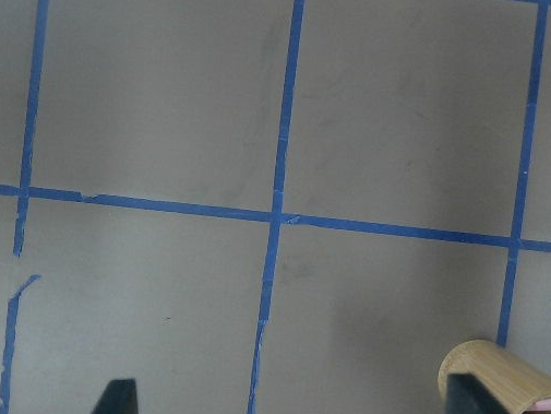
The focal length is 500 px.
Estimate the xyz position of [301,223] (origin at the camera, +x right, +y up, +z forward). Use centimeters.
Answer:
(2.6, -1.6, 49.9)

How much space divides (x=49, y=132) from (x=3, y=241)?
0.381ft

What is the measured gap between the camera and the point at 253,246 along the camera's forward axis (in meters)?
0.50

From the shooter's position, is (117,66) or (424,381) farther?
(424,381)

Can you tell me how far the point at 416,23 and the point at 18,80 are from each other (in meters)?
0.39

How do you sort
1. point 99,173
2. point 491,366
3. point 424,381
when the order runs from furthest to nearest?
point 424,381 > point 99,173 > point 491,366

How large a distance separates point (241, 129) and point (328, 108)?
8.8 cm

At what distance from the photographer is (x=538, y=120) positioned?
1.661ft

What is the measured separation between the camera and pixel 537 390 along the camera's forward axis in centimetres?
39.7

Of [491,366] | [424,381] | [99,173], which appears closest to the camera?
[491,366]

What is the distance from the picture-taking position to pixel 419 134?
500mm

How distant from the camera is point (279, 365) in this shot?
50.6 centimetres

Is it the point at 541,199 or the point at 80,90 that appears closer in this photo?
the point at 80,90

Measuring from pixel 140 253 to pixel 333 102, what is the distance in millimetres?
240

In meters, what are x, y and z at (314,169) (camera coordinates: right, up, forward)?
(0.038, 0.036, 0.496)

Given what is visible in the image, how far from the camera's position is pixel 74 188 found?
0.48 meters

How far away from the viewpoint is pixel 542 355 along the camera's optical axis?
1.710 ft

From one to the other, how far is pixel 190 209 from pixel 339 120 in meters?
0.17

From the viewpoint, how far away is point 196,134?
487 mm

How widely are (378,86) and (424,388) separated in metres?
0.30

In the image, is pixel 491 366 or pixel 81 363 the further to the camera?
pixel 81 363

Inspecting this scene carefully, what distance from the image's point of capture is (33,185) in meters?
0.48

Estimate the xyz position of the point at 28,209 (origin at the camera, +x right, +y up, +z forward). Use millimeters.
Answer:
(-240, -2, 482)
